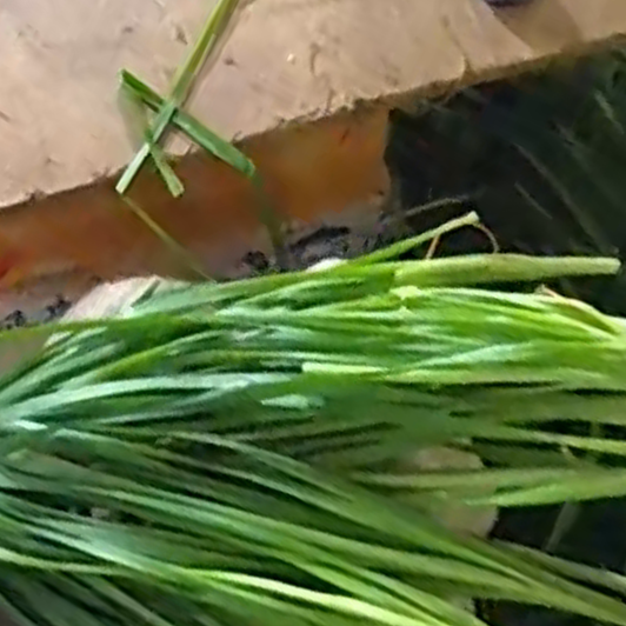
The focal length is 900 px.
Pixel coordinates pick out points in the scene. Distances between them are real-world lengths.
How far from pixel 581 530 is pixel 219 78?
0.34m

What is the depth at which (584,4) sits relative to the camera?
0.49 meters

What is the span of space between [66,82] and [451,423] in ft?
0.93

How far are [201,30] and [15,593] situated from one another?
1.013 ft

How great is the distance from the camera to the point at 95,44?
0.49m

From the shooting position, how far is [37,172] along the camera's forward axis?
465mm

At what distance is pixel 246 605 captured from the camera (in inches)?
13.07

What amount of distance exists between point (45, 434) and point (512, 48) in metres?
0.31

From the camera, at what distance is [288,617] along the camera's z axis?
1.081ft

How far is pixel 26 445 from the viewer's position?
359mm

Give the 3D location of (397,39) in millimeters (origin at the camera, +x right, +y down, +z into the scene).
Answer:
(47, -152, 490)

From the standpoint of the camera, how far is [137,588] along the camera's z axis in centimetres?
34.5

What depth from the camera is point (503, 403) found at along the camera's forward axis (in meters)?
0.34

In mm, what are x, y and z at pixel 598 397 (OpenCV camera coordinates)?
(105, 31, 338)

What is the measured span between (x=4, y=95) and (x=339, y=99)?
183 millimetres

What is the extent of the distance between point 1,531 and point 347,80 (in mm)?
284

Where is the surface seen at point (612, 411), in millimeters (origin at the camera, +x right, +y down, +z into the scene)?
(110, 36, 338)

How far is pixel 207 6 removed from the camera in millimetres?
503
